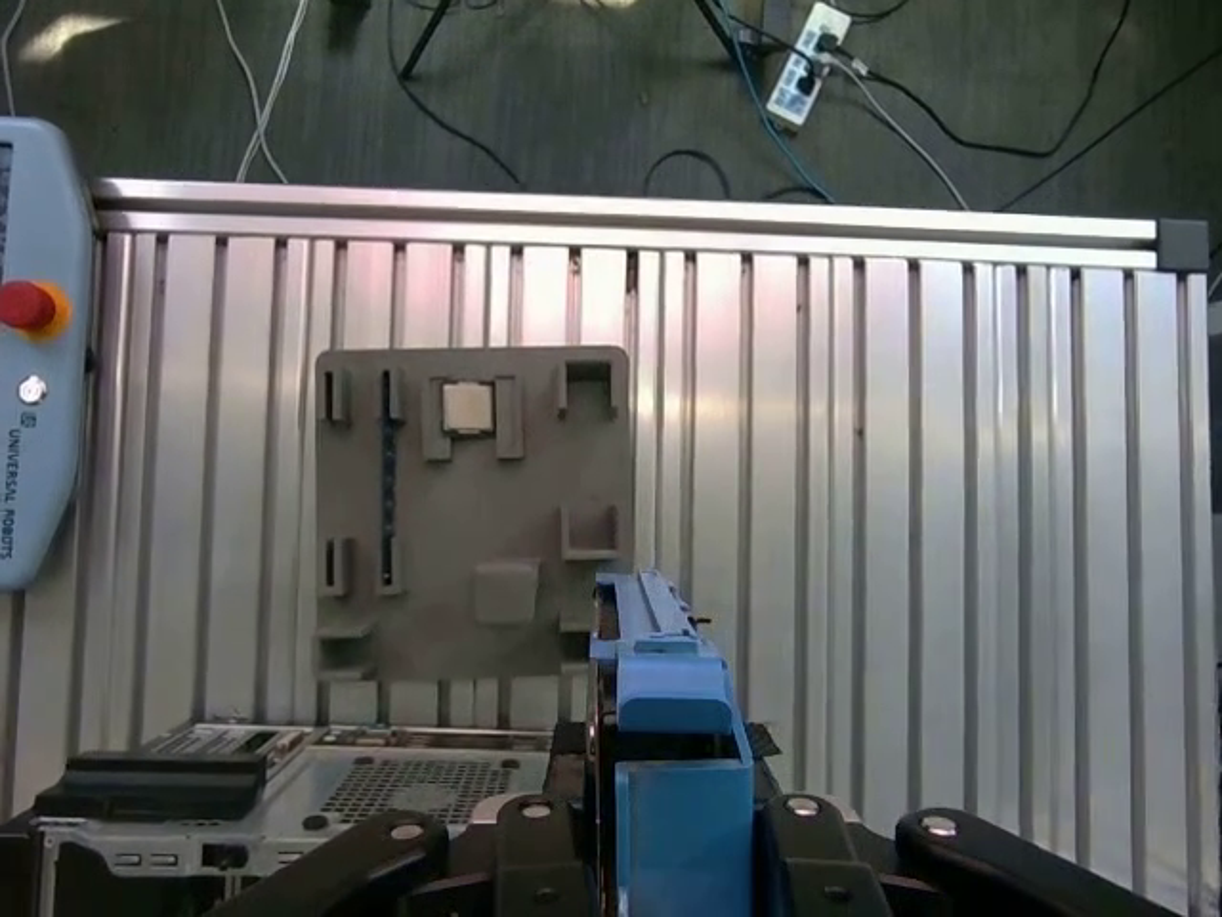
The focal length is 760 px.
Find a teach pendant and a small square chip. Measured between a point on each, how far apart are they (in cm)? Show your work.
Teach pendant: pixel (29, 383), depth ≈ 46.3 cm
Small square chip: pixel (463, 405), depth ≈ 49.3 cm
Difference across the image ≈ 26.4 cm
Depth difference = 49.3 − 46.3 = 3.0 cm
Straight-line distance = √(difference across the image² + depth difference²) = √(26.4² + 3.0²) = 26.6 cm
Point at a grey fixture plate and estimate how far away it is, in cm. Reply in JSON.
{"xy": [468, 505], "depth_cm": 49.8}
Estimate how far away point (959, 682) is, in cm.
52.0
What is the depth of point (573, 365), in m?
0.477
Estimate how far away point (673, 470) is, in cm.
51.7
